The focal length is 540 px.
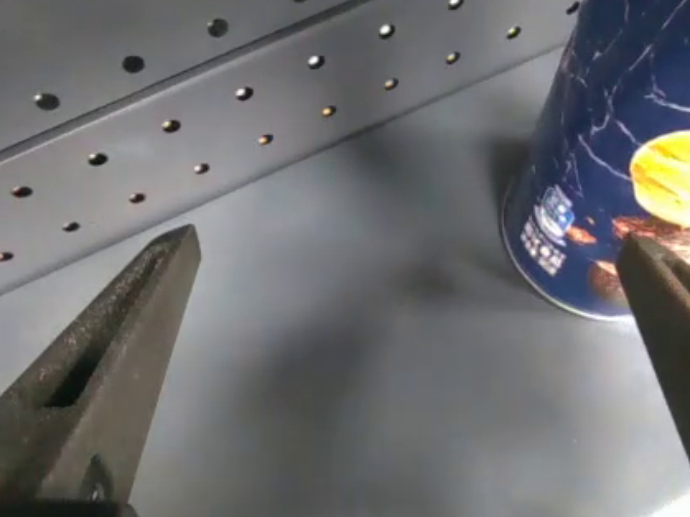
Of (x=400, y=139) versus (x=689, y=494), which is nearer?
(x=689, y=494)

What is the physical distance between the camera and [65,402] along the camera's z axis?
0.085 m

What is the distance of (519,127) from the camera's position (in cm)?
21.8

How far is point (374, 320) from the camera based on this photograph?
196 mm

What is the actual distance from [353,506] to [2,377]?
13.5 centimetres

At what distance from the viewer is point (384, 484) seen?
17.2 cm

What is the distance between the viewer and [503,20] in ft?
0.654

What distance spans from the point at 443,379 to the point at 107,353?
12.2 cm

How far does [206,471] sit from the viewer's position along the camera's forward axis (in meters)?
0.182

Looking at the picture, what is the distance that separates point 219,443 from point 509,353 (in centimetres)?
10.4

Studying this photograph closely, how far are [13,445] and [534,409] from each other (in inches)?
5.87

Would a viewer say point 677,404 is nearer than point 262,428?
Yes

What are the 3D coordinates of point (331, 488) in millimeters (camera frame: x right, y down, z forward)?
(-4, 75, 174)

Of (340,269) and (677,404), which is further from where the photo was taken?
(340,269)

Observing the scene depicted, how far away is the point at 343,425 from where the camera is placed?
0.597ft

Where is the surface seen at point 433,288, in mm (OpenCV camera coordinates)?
(33, 11, 197)

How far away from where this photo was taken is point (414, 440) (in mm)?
176

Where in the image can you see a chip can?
(679, 158)
